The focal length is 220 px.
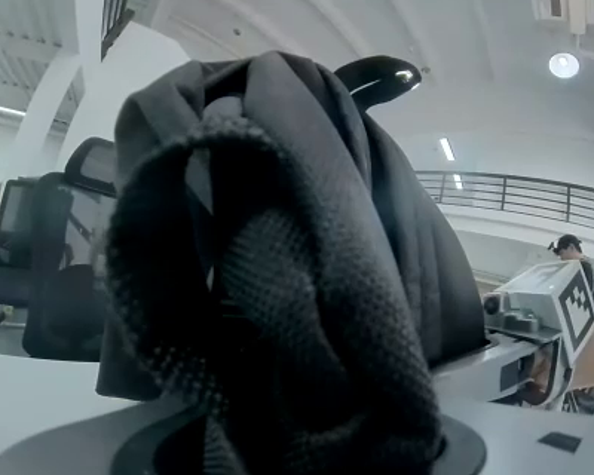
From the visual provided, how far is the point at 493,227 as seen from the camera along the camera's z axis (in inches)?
128.25

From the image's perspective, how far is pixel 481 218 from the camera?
343.7 cm

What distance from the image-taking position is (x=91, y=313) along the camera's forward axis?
0.524 metres

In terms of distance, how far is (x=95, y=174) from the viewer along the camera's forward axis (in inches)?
21.96
